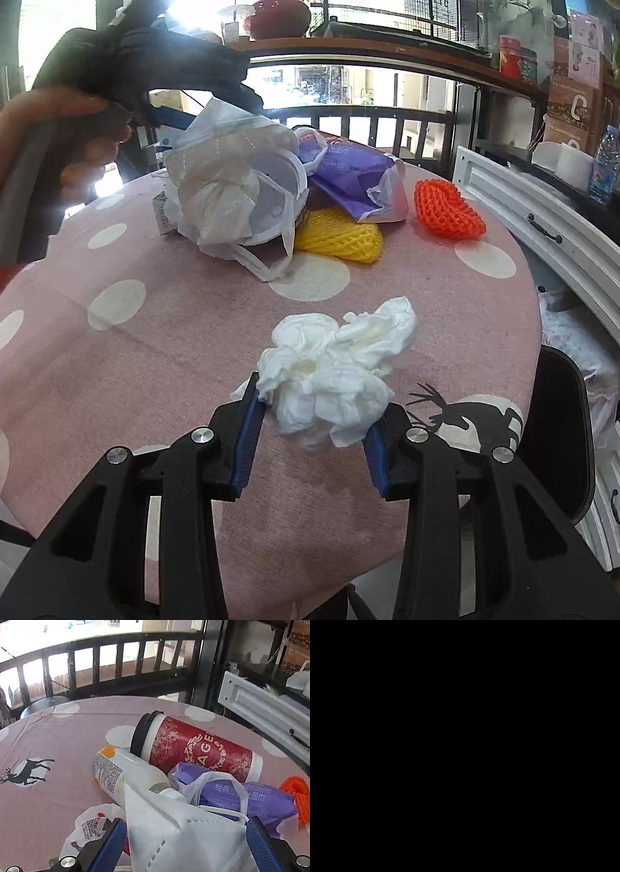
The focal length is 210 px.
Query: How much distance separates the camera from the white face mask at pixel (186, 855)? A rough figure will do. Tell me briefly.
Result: The white face mask at pixel (186, 855) appears at a camera distance of 0.09 m.
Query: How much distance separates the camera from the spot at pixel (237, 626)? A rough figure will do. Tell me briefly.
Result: The spot at pixel (237, 626) appears at a camera distance of 1.12 m.
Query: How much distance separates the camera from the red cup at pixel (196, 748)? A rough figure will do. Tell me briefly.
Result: The red cup at pixel (196, 748) appears at a camera distance of 0.27 m.
